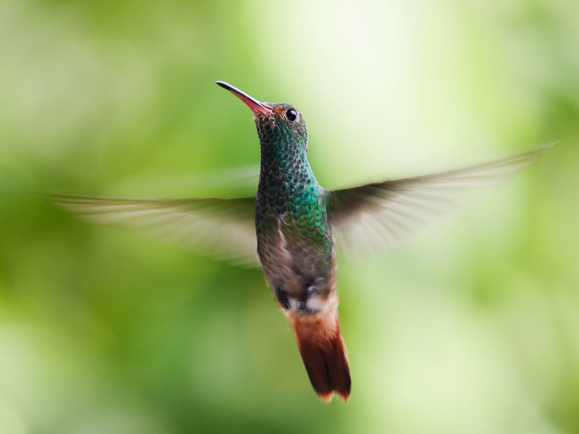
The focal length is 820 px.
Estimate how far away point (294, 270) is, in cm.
20.5
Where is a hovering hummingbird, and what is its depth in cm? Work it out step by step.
Location: (296, 226)
Opposite edges: (43, 196), (550, 147)
Apparent size = √((550 - 43)² + (196 - 147)²) = 509 px
Real size ≈ 12.7 cm
Distance from the camera = focal length × real size / apparent size = 820 × 12.7 / 509 = 20.5 cm
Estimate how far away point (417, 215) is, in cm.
20.5
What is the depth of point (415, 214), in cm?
20.5
